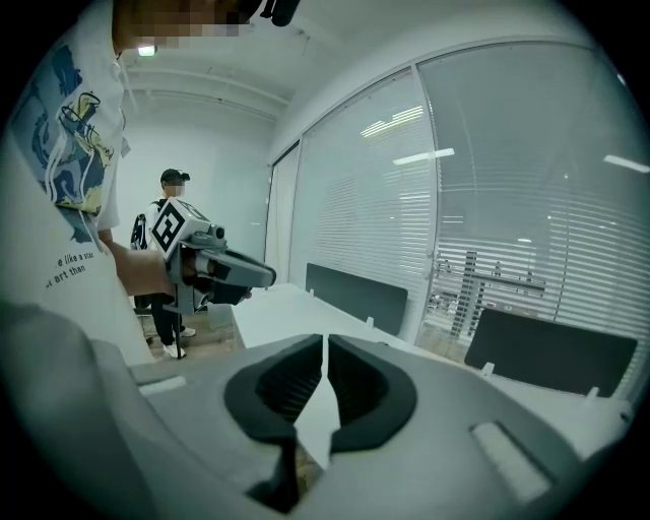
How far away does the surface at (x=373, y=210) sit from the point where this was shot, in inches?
32.3 in

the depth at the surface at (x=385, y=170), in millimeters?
757 mm

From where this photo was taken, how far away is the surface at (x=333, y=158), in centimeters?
109.2 cm

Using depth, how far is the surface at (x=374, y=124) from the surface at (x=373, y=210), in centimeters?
61.3 cm

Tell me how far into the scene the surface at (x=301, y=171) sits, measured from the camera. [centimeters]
147.0 cm

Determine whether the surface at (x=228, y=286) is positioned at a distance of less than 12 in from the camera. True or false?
true

